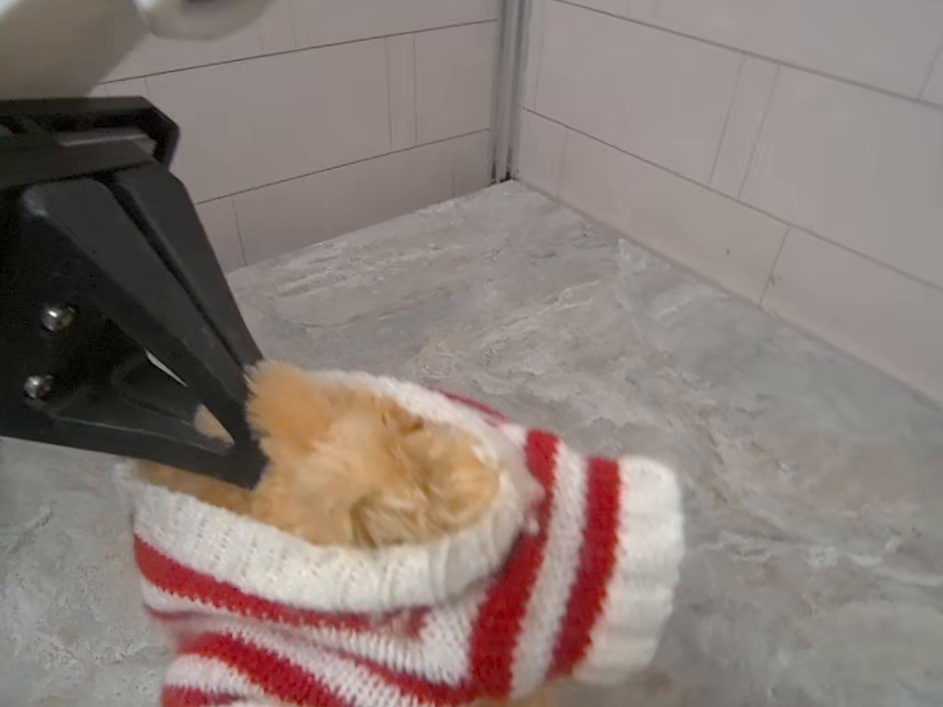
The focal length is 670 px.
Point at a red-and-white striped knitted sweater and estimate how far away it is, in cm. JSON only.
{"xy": [333, 642], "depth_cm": 13.7}
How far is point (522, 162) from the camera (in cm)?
91.1
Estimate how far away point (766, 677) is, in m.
0.39
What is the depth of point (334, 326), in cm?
62.4
